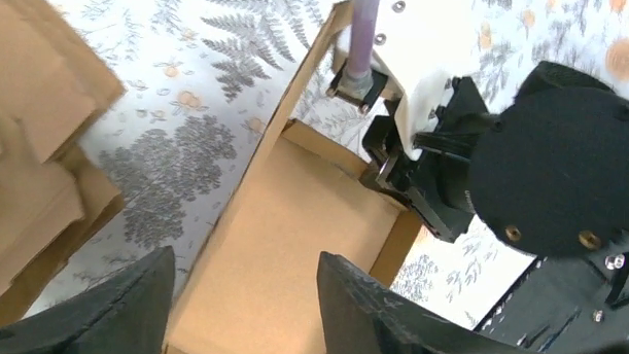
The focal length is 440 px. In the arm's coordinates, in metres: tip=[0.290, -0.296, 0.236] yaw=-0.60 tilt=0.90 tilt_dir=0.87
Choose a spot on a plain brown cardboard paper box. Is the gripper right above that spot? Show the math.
Plain brown cardboard paper box: at (245, 351)
Where the gripper would land: (210, 235)
Error right in the picture ≈ 0.030 m
Error up in the picture ≈ -0.096 m
Picture right, in the arm's axes = (cos(yaw), sin(yaw)) = (cos(-0.60), sin(-0.60)) = (0.825, -0.565)
Picture up, in the arm's axes = (-sin(yaw), cos(yaw)) = (0.565, 0.825)
Move = error right * picture right + error up * picture up = 0.030 * (0.825, -0.565) + (-0.096) * (0.565, 0.825) = (-0.029, -0.096) m
Goal = tip + move = (0.290, -0.296) + (-0.029, -0.096) = (0.261, -0.392) m
Distance to move = sqrt((-0.029)^2 + (-0.096)^2) = 0.100 m
Lined up (within 0.02 m)? 0.100 >= 0.02, so no
